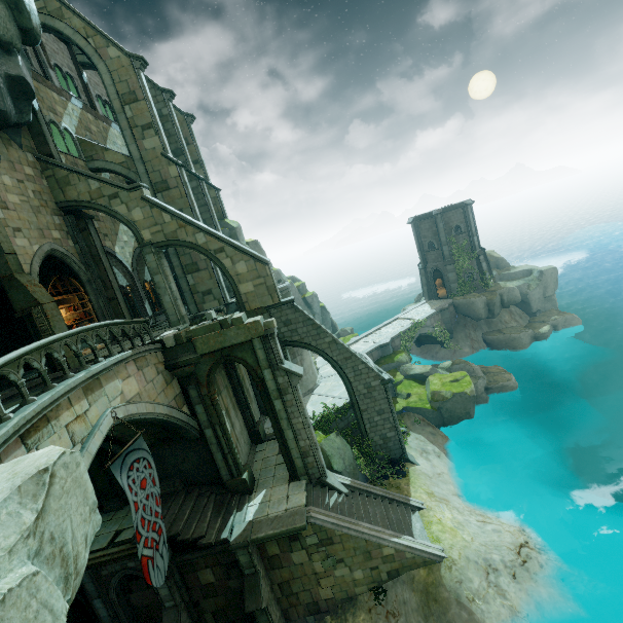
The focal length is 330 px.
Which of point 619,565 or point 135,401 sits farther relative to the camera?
point 619,565

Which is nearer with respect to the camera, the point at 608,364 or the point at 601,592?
the point at 601,592

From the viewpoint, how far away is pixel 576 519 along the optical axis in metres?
15.5

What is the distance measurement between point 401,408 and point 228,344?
15.4 metres

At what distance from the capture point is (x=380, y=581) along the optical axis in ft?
45.4

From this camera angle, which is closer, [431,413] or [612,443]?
[431,413]

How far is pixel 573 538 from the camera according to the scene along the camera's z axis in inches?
580

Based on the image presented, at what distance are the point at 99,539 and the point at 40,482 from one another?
484 inches

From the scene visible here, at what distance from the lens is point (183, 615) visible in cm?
1313

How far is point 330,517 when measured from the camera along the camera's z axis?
13626 mm

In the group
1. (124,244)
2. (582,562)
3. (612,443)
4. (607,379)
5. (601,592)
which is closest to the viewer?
(601,592)

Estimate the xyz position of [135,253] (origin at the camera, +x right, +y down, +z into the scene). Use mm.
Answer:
(-12333, -4084, 22791)

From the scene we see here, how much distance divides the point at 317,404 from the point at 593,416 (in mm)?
22172

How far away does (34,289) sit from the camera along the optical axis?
1365cm

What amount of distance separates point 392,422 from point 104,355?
15323 mm

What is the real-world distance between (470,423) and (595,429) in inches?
393

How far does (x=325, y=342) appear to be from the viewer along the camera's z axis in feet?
59.8

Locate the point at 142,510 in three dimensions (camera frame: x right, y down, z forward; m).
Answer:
(-5.30, 6.21, 10.40)

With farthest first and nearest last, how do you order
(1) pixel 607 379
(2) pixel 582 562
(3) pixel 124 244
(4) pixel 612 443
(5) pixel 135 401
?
(1) pixel 607 379 > (4) pixel 612 443 > (3) pixel 124 244 > (2) pixel 582 562 > (5) pixel 135 401

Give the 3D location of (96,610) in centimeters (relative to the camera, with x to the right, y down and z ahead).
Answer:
(-856, 1182, 1326)

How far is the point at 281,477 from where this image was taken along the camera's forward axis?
627 inches

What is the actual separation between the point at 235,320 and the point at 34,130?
1455 cm

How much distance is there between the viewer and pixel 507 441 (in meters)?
22.5
